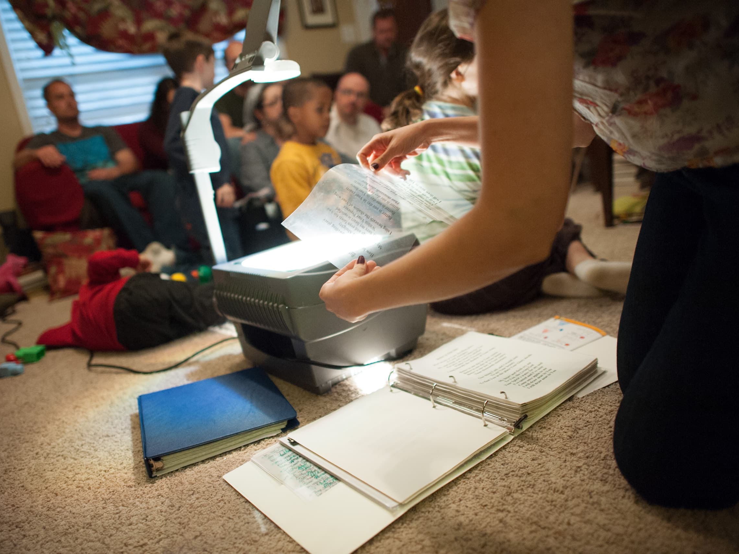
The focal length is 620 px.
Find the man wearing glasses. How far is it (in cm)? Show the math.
Position in the image: (351, 116)
Endpoints: (348, 158), (353, 73)
Apparent span = sqrt((353 - 348)^2 + (158 - 73)^2) = 85 px
Physical span ≈ 37.5 cm
Depth = focal length * physical span / apparent span = 620 * 37.5 / 85 = 273.5 cm
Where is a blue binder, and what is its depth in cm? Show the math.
Position in the image: (209, 414)
Endpoints: (141, 434), (281, 394)
Apparent span = sqrt((281 - 141)^2 + (434 - 394)^2) = 146 px
Physical span ≈ 26.3 cm
Depth = focal length * physical span / apparent span = 620 * 26.3 / 146 = 111.7 cm
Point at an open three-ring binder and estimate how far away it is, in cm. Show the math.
Position in the image: (440, 415)
Endpoints: (317, 465), (592, 357)
Apparent span = sqrt((592 - 317)^2 + (465 - 357)^2) = 295 px
Physical span ≈ 48.2 cm
Depth = focal length * physical span / apparent span = 620 * 48.2 / 295 = 101.3 cm
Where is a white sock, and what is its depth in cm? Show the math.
Position in the image: (568, 287)
Endpoints: (543, 281), (603, 292)
Apparent span = sqrt((603 - 543)^2 + (292 - 281)^2) = 61 px
Physical span ≈ 15.0 cm
Depth = focal length * physical span / apparent span = 620 * 15.0 / 61 = 152.5 cm
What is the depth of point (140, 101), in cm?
323.3
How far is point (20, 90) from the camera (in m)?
2.834
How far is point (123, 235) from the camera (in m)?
2.721
